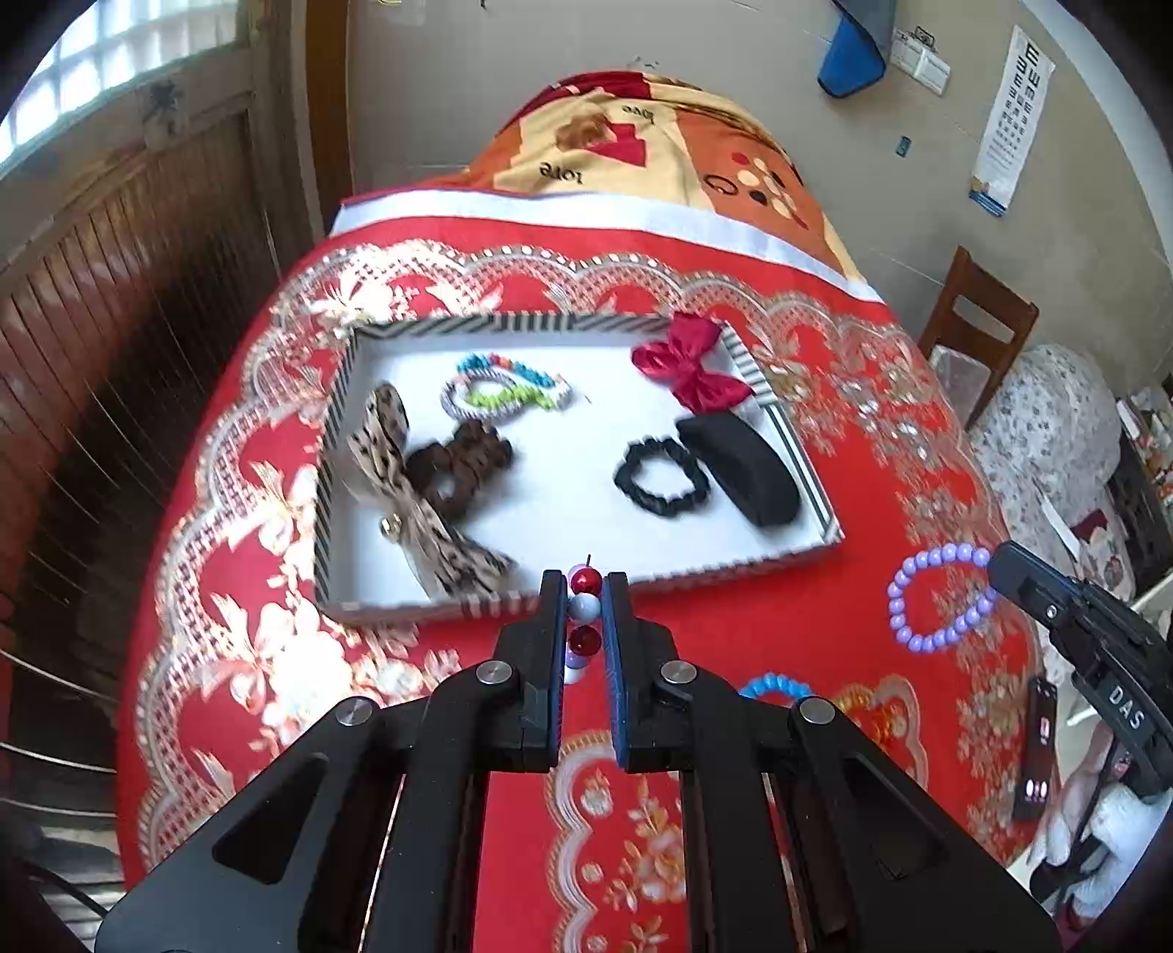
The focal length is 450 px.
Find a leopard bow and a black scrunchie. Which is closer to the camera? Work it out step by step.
Leopard bow: pixel (449, 564), depth ≈ 24.1 cm
Black scrunchie: pixel (649, 448), depth ≈ 32.2 cm
Depths: 24.1 < 32.2
Answer: leopard bow
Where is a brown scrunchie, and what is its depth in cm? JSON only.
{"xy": [474, 451], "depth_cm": 27.8}
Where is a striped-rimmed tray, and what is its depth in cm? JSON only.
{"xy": [556, 507], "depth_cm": 29.1}
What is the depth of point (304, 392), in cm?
31.3
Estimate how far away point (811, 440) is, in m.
0.37
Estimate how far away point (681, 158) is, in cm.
48.1
